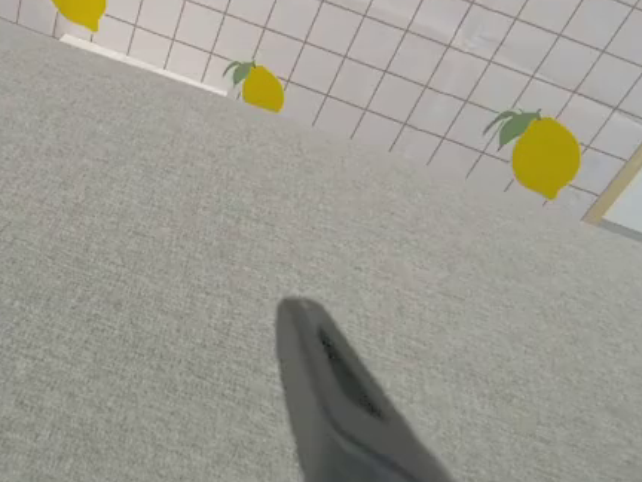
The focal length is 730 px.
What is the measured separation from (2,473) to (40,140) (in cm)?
15.5

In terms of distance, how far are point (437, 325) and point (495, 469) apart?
6.1 centimetres

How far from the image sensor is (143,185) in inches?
11.01

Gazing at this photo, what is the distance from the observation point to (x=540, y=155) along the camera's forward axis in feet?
3.13

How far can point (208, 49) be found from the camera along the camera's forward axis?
0.88 metres

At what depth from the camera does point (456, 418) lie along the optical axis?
247mm

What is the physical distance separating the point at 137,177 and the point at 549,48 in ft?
2.29

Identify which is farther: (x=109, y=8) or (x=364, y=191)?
(x=109, y=8)

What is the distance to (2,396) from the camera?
176mm

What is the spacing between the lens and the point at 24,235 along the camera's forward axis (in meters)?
0.23

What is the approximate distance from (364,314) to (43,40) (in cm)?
23.3

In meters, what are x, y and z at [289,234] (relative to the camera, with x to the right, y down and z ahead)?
(-0.013, -0.003, 0.293)

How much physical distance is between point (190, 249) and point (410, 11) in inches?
26.28

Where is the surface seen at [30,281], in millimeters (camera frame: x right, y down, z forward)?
(-88, 12, 211)

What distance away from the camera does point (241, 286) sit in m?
0.25

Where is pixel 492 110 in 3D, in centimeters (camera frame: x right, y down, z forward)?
(18.6, -14.9, 92.4)

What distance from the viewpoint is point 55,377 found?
0.617 feet

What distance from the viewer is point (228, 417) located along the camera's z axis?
0.671 ft

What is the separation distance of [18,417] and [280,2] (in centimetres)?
74.9
